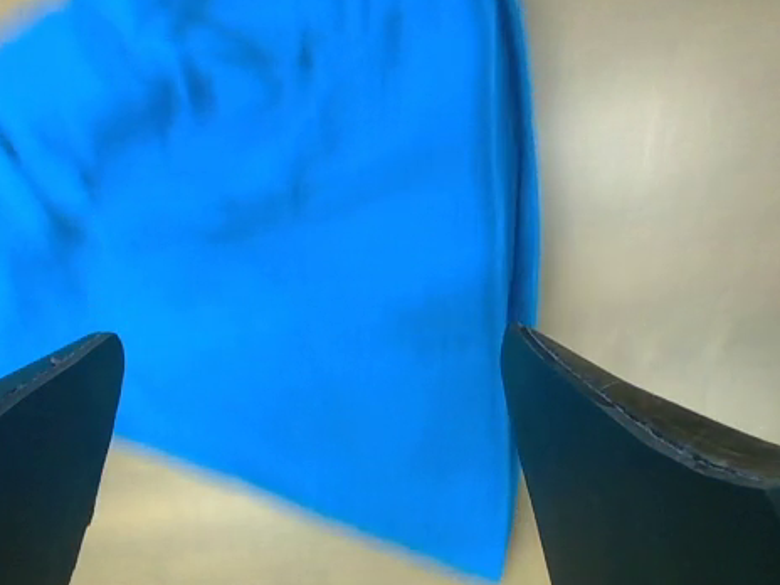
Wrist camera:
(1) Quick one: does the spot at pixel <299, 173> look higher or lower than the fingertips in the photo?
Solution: higher
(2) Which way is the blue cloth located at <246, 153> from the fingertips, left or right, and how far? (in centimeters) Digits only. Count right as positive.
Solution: -3.2
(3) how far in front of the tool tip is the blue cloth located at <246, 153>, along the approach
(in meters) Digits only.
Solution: 0.140
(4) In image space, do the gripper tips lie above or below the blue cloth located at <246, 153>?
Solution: below
